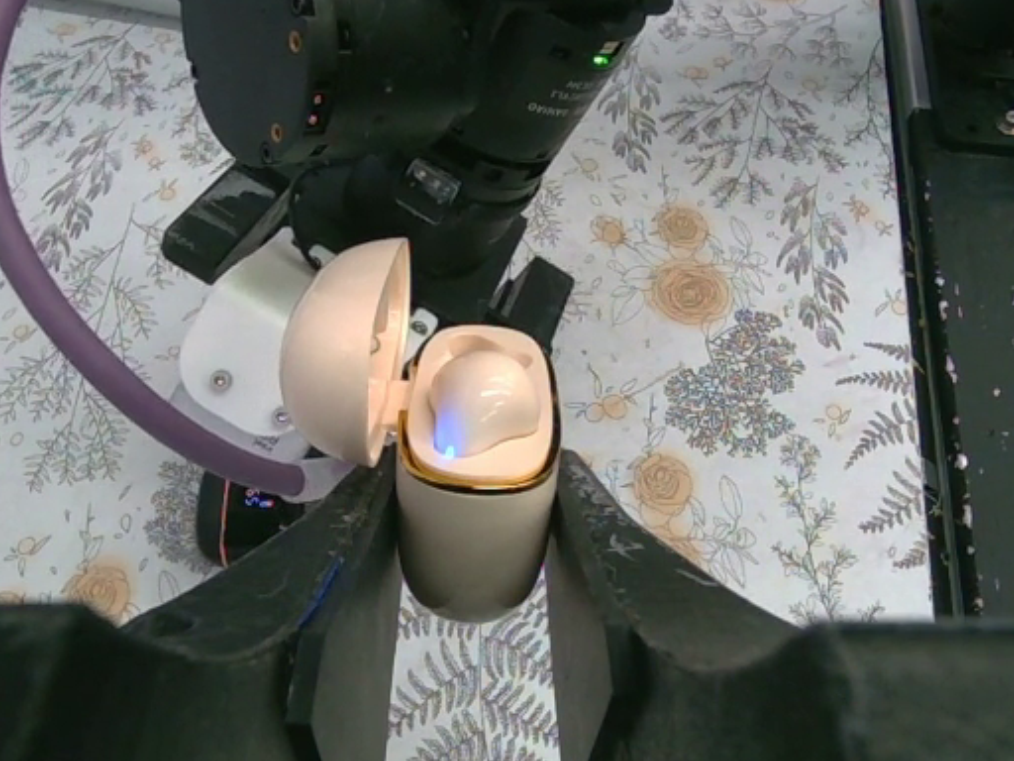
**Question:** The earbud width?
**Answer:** 1.4 cm

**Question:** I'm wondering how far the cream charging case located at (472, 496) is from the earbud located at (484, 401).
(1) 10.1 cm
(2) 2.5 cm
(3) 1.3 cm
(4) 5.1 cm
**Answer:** 3

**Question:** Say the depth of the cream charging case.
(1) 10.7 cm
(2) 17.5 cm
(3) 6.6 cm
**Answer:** 1

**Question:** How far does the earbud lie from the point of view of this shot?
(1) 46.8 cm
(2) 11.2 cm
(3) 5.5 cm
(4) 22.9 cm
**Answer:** 2

